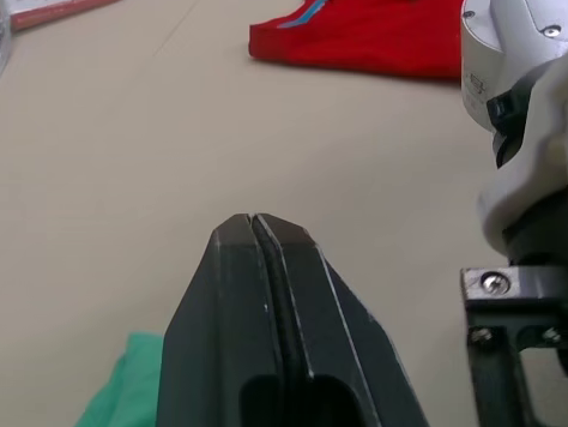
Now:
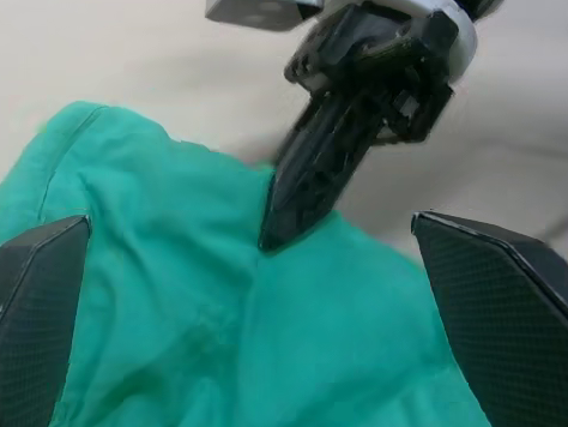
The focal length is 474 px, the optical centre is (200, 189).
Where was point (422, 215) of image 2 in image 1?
on the gripper
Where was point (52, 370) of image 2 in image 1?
on the gripper
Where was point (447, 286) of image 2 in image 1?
on the gripper
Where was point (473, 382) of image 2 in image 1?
on the gripper
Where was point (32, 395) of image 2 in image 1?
on the gripper
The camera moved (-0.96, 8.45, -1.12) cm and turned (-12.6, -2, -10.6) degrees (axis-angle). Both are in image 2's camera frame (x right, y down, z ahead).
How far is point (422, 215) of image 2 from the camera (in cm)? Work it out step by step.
Same point in image 1: it moves with the camera, so can't triangulate
Depth ≈ 9.9 cm
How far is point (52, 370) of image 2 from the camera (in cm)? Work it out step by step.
Same point in image 1: it moves with the camera, so can't triangulate
Depth ≈ 7.7 cm
